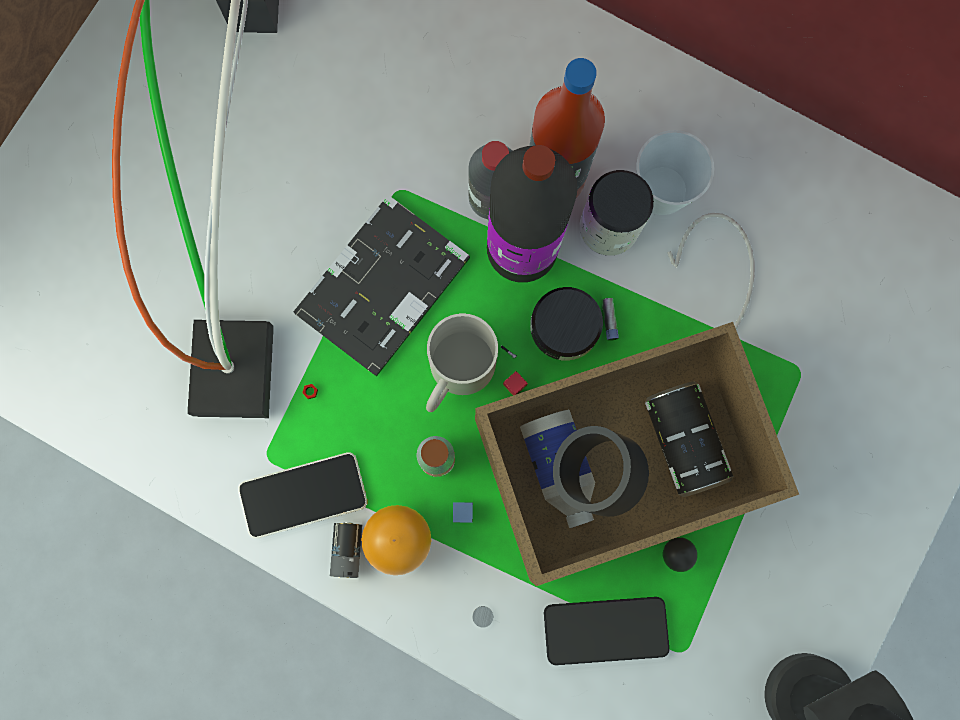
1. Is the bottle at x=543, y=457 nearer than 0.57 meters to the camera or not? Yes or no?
no
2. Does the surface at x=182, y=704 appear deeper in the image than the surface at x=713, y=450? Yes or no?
yes
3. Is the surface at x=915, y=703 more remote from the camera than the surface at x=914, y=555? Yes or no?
yes
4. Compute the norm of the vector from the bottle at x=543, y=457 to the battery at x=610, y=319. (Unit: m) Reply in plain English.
A straight line from the bottle at x=543, y=457 to the battery at x=610, y=319 would be 0.19 meters long.
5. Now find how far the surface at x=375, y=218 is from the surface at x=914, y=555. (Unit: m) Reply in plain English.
The direct distance between the surface at x=914, y=555 and the surface at x=375, y=218 works out to 0.76 meters.
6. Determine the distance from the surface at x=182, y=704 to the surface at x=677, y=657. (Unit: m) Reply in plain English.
As the crow flies, the surface at x=182, y=704 to the surface at x=677, y=657 is 1.25 meters.
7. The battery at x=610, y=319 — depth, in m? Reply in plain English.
The depth of the battery at x=610, y=319 is 1.26 meters.
